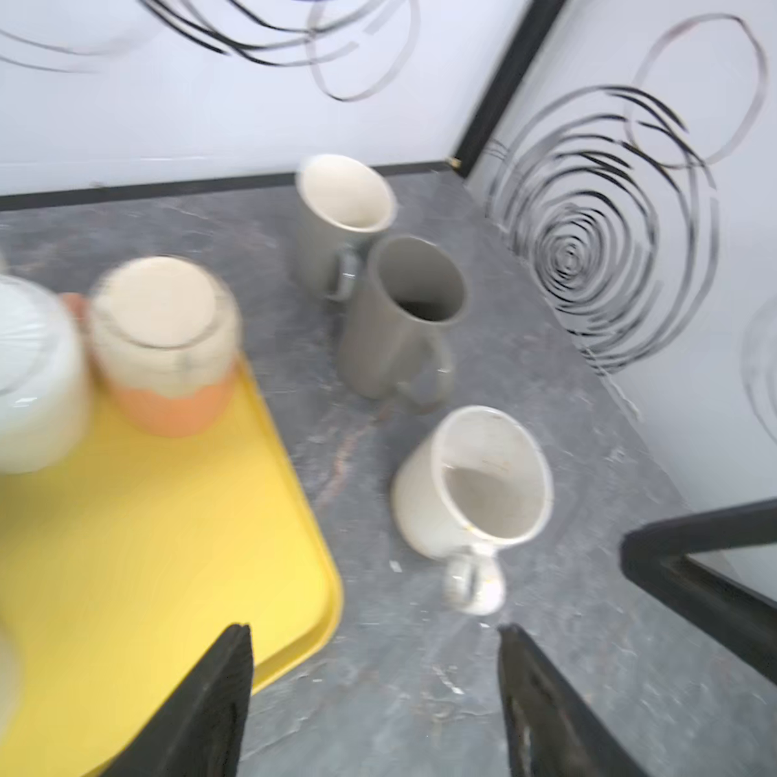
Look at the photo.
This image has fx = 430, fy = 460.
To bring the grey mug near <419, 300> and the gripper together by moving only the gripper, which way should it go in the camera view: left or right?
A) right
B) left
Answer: A
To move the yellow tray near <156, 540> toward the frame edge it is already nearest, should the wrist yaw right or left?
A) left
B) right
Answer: B
